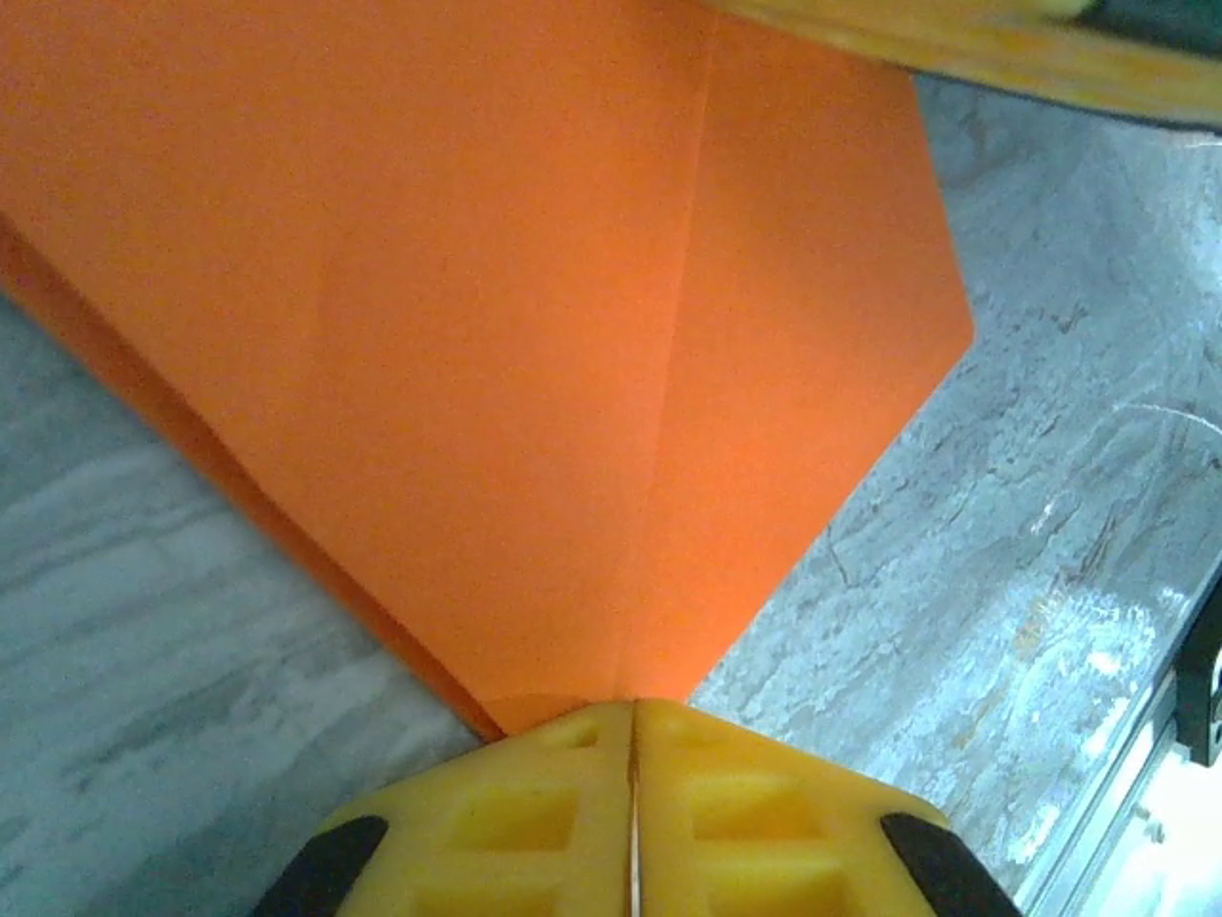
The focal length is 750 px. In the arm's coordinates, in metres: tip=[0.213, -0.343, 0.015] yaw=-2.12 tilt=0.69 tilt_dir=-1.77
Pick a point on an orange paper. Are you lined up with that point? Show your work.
Orange paper: at (541, 306)
Spot straight below the gripper: (622, 735)
Error right in the picture ≈ -0.012 m
Error up in the picture ≈ 0.054 m
Picture right, in the arm's axes = (cos(yaw), sin(yaw)) = (cos(-2.12), sin(-2.12)) = (-0.522, -0.853)
Picture up, in the arm's axes = (-sin(yaw), cos(yaw)) = (0.853, -0.522)
Move = error right × picture right + error up × picture up = -0.012 × (-0.522, -0.853) + 0.054 × (0.853, -0.522) = (0.052, -0.018) m
Target = tip + move = (0.213, -0.343) + (0.052, -0.018) = (0.265, -0.361) m
Length of the move = √(0.052² + (-0.018)²) = 0.055 m
Lined up (within 0.02 m)? 0.055 ≥ 0.02, so no
